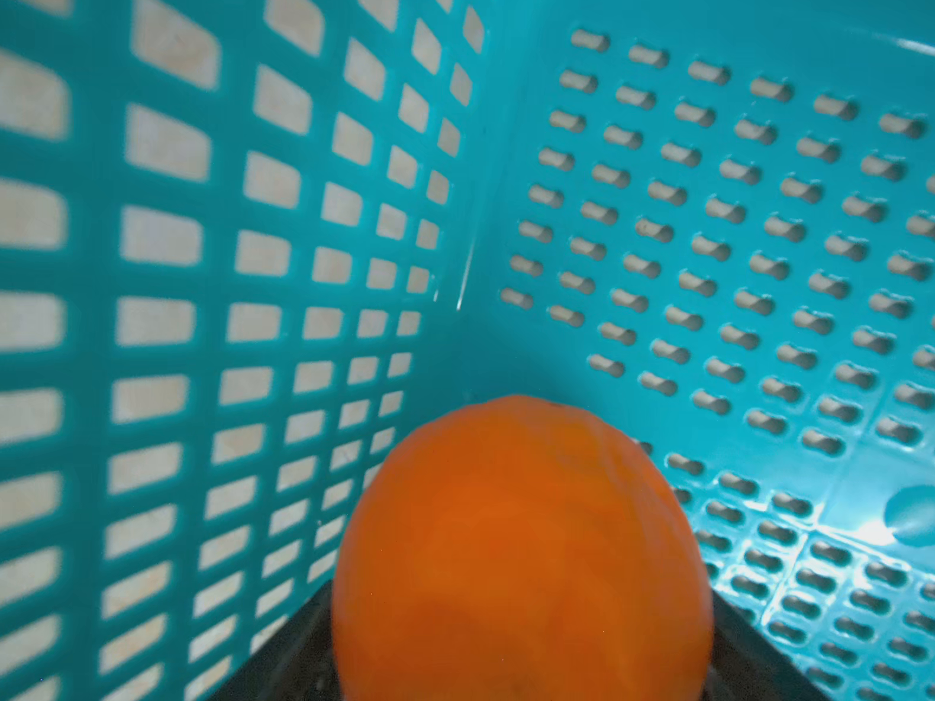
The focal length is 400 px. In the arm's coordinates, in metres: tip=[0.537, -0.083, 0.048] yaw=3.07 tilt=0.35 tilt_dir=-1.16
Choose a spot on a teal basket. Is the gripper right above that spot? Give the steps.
Teal basket: at (531, 174)
Going straight down, the gripper lands at: (519, 525)
Error right in the image ≈ 0.003 m
Error up in the image ≈ 0.095 m
Image right, in the arm's axes = (cos(yaw), sin(yaw)) = (cos(3.07), sin(3.07)) = (-0.997, 0.072)
Image up, in the arm's axes = (-sin(yaw), cos(yaw)) = (-0.072, -0.997)
Move = error right · image right + error up · image up = 0.003 · (-0.997, 0.072) + 0.095 · (-0.072, -0.997) = (-0.010, -0.094) m
Target = tip + move = (0.537, -0.083) + (-0.010, -0.094) = (0.527, -0.177) m
Distance to move = √((-0.010)² + (-0.094)²) = 0.095 m
Lined up (within 0.02 m)? 0.095 ≥ 0.02, so no
